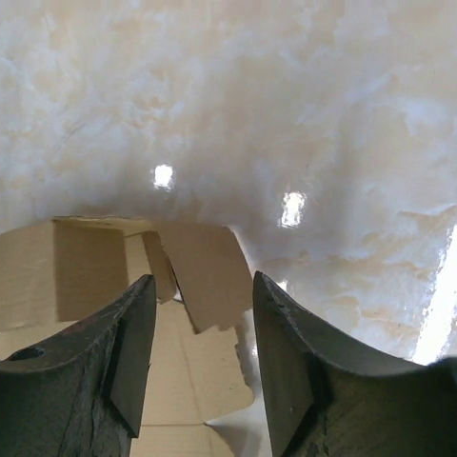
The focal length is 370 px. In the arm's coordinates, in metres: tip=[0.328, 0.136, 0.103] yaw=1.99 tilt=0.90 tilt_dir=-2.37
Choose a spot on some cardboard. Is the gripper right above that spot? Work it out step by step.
Cardboard: at (52, 271)
Where the gripper would land: (263, 258)
Offset right in the picture: about -0.071 m
Offset up in the picture: about 0.000 m
Picture right, in the arm's axes = (cos(yaw), sin(yaw)) = (cos(1.99), sin(1.99)) = (-0.407, 0.913)
Picture up, in the arm's axes = (-sin(yaw), cos(yaw)) = (-0.913, -0.407)
Move = offset right * picture right + offset up * picture up = -0.071 * (-0.407, 0.913) + 0.000 * (-0.913, -0.407) = (0.029, -0.065) m
Target = tip + move = (0.328, 0.136) + (0.029, -0.065) = (0.357, 0.071) m
Distance to move = sqrt(0.029^2 + (-0.065)^2) = 0.071 m
Lined up (within 0.02 m)? 0.071 >= 0.02, so no
